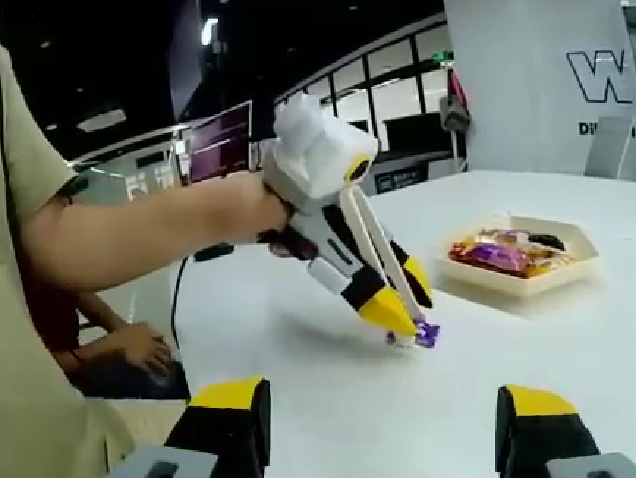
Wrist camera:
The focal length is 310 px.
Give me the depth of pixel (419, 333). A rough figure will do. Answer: Approximately 24 cm.
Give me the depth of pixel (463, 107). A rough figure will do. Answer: Approximately 233 cm.
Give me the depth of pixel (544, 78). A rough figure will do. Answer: Approximately 177 cm.
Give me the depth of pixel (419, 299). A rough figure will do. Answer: Approximately 26 cm.
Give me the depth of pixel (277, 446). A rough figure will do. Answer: Approximately 17 cm.
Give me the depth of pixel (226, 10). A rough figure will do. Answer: Approximately 246 cm.
